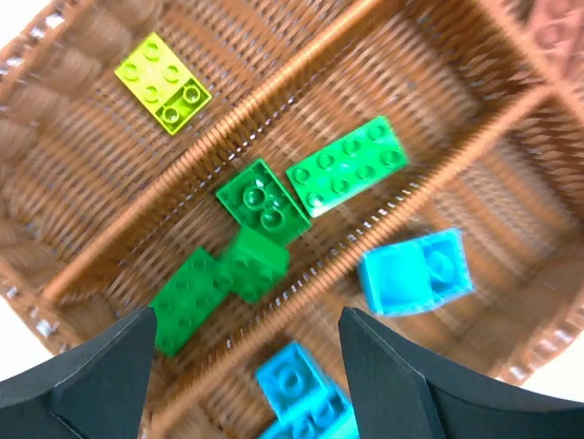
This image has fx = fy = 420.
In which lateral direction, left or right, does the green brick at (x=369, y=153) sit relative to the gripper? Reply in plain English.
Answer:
The green brick at (x=369, y=153)? right.
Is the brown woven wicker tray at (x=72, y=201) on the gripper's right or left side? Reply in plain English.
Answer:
left
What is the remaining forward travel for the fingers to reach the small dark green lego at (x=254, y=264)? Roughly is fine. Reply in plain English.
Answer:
The small dark green lego at (x=254, y=264) is 61 millimeters ahead.
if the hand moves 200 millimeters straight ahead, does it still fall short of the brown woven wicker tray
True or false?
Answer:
False.
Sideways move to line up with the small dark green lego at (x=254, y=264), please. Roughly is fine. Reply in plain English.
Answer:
It's 3 millimeters to the right.
